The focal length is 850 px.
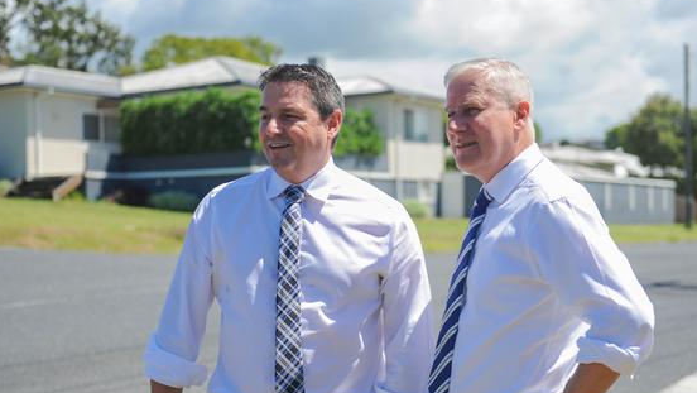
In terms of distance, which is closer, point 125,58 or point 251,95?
point 251,95

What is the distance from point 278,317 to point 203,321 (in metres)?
0.35

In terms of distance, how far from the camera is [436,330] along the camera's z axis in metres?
9.44

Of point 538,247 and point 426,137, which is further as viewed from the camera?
point 426,137

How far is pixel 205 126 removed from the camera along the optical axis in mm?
33609

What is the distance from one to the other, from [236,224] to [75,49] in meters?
71.2

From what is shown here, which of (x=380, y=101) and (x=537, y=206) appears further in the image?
(x=380, y=101)

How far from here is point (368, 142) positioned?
120 ft

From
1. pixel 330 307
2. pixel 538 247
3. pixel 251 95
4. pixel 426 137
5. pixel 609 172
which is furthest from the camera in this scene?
pixel 609 172

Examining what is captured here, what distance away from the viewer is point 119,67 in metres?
70.3

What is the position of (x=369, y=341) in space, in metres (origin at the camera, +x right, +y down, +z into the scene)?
(0.08, 0.53, 3.09)

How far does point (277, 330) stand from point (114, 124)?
3565cm

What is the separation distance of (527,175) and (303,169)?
842mm

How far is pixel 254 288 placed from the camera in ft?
9.86

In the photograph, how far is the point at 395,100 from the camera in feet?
125

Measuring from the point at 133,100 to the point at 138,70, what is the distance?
31.4 metres

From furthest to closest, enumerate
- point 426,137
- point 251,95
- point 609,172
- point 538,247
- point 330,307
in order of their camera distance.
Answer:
point 609,172, point 426,137, point 251,95, point 330,307, point 538,247

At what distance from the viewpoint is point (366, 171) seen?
36750 mm

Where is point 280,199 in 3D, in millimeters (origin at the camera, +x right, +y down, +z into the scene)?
(-250, 9, 3143)

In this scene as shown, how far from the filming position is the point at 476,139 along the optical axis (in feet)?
9.09

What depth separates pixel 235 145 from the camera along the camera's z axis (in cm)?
3306

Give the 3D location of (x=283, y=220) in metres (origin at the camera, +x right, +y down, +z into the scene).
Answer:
(-0.24, 0.09, 3.07)

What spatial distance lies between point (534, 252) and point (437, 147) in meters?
38.5
